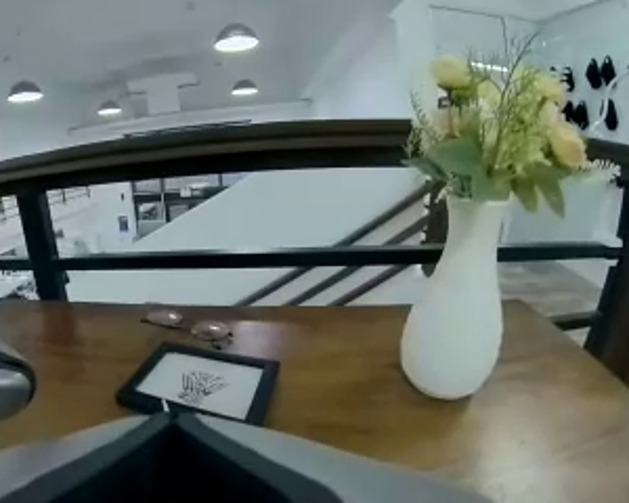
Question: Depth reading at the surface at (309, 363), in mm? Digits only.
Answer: 378

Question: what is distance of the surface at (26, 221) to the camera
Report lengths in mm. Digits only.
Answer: 454

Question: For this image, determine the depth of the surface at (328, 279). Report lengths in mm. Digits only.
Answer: 2193

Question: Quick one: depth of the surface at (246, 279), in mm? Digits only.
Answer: 2011

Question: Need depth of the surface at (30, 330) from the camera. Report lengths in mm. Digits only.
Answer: 342

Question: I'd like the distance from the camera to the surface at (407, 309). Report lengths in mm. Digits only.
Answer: 528

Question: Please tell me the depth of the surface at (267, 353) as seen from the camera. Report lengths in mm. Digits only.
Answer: 387

